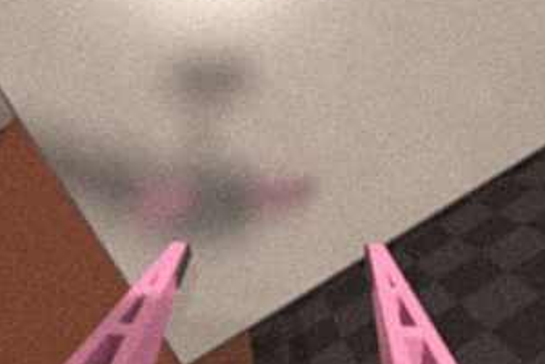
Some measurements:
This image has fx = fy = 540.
<question>Should the end effector go left or right so it's aligned with the spot at column 171, row 328?</question>
<answer>Left.</answer>
<question>Tell me the along-axis distance from the gripper's tips to the spot at column 171, row 328.</question>
<answer>0.027 m.</answer>
